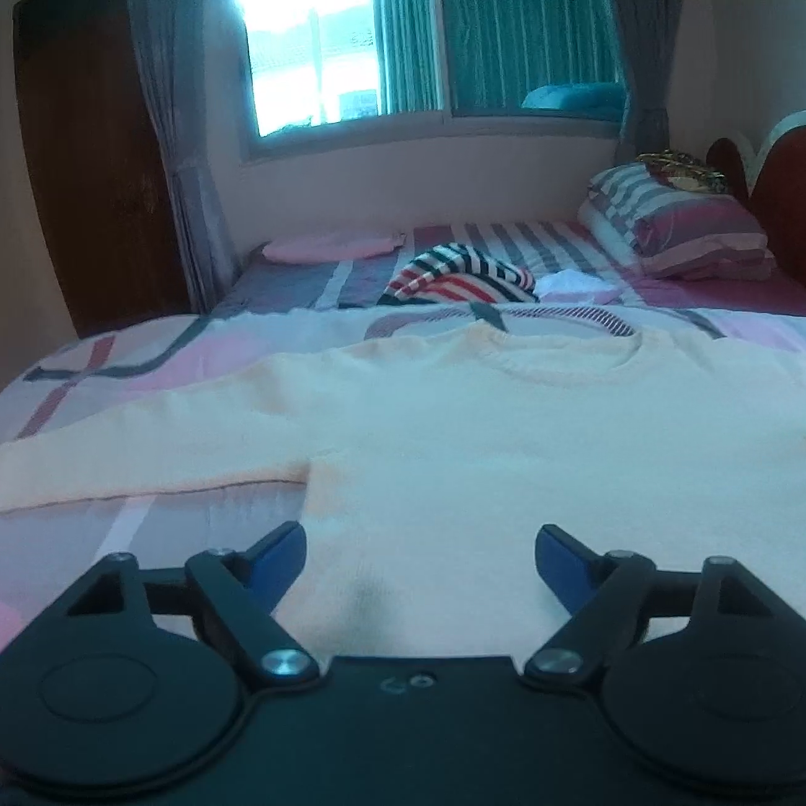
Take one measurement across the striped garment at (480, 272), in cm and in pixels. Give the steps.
Actual size ≈ 28.7 cm
Opposite edges: (397, 274), (529, 271)
Apparent size = √((529 - 397)² + (274 - 271)²) = 132 px
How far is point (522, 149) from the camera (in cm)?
160.6
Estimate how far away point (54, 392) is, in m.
0.38
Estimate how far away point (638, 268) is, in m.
1.24
